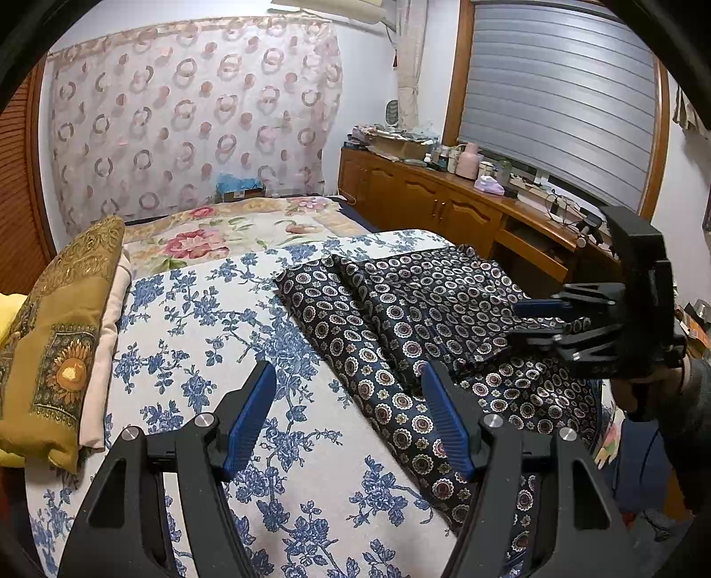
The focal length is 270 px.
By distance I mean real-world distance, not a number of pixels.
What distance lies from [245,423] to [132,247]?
1.11 meters

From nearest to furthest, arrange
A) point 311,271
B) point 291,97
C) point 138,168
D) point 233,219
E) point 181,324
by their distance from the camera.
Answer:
point 181,324 → point 311,271 → point 233,219 → point 138,168 → point 291,97

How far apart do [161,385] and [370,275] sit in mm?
228

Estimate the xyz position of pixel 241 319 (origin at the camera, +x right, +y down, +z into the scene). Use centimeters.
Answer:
(-10.6, 2.0, 25.8)

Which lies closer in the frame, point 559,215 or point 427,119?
point 559,215

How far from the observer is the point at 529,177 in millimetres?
1260

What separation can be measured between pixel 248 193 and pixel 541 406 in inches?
71.08

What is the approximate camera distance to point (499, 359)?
0.765ft

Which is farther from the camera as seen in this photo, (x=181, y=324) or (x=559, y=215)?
(x=559, y=215)

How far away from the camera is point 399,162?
1518 mm

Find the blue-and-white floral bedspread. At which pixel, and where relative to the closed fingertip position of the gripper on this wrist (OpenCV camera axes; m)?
(200, 334), offset (-0.141, -0.002, 0.104)

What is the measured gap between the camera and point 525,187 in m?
1.23

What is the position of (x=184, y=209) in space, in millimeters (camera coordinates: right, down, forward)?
(-1157, -633, 1610)

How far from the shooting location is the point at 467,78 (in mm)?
1288

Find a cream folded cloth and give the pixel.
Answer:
(107, 356)

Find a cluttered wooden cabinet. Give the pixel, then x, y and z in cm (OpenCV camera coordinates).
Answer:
(445, 200), at (50.7, -52.2, 132.5)

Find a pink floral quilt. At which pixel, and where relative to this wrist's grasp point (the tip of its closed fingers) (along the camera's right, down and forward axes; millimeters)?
(231, 231), offset (-452, -297, 843)

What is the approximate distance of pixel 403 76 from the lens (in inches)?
60.45

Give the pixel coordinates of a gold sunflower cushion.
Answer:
(58, 338)

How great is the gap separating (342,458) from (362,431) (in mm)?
27

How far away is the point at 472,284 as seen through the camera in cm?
33.2

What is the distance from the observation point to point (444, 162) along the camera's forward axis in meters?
1.55
